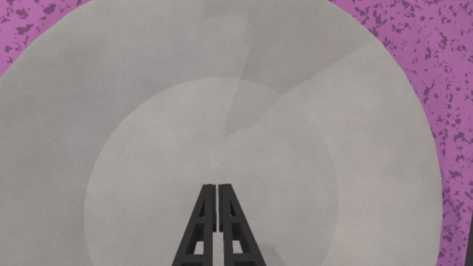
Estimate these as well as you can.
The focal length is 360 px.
Prompt: how far left right up down to get on the spot at x=21, y=92
A rough figure will do.
Response: 3 in left, 2 in up

Prompt: TCP to the plate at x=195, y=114, side/vertical/depth components? A rough figure will do.
Response: 0 in left, 1 in up, 1 in forward

Prompt: Tell me how much farther the gripper must advance to line up with the spot at x=167, y=65. A rough figure will do.
Response: 1 in

Prompt: Is the spot at x=114, y=189 inside 3 in of the manipulator's finger tips?
Response: Yes

Prompt: left or right of the gripper, the spot at x=167, y=65?
Response: Left

